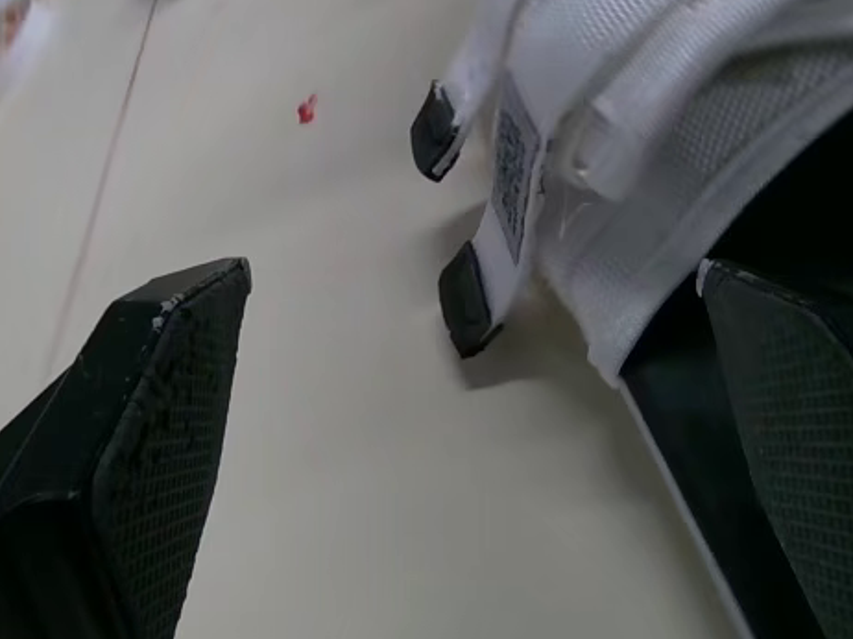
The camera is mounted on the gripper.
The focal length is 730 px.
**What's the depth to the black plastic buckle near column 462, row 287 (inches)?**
Its depth is about 6.6 in.

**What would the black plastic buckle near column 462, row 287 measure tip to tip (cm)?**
About 2.2 cm, I think.

